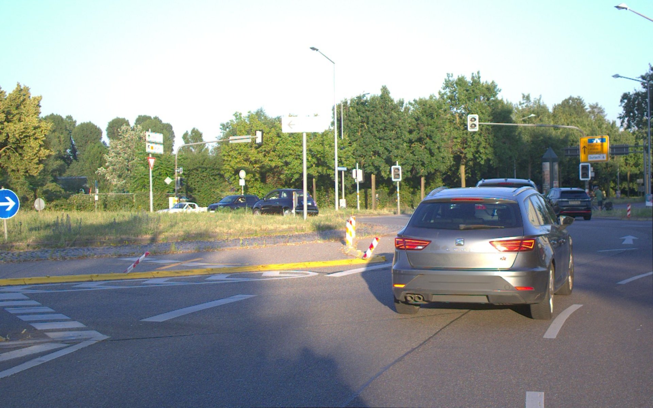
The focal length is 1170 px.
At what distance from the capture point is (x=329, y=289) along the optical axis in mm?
15705

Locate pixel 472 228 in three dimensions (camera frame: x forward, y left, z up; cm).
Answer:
(1176, -150, -29)

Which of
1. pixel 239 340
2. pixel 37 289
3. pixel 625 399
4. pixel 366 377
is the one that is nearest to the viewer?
pixel 625 399

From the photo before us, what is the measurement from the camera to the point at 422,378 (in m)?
8.98

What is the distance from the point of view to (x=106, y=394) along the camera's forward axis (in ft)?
26.7

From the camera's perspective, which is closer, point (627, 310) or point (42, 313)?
point (42, 313)

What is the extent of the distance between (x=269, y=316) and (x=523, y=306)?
2.83 meters

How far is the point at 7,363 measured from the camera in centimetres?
941

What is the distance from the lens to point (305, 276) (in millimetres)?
17585

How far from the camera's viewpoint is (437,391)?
8472mm

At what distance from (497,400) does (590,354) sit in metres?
2.47

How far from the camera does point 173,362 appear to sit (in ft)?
31.5

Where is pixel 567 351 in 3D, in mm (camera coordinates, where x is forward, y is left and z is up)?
(10568, -2206, -1362)

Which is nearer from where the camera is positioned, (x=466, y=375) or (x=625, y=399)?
(x=625, y=399)

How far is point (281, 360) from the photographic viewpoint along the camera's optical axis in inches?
387

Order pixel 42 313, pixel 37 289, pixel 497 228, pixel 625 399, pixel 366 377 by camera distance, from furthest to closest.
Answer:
pixel 37 289, pixel 42 313, pixel 497 228, pixel 366 377, pixel 625 399

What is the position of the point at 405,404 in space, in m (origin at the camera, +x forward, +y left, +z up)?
(8.06, -0.56, -1.41)

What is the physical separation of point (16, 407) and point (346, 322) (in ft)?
17.0

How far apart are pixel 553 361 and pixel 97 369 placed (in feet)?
12.7

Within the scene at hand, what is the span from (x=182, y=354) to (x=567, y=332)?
160 inches

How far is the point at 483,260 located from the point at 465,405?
12.4 ft

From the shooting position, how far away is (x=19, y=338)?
425 inches
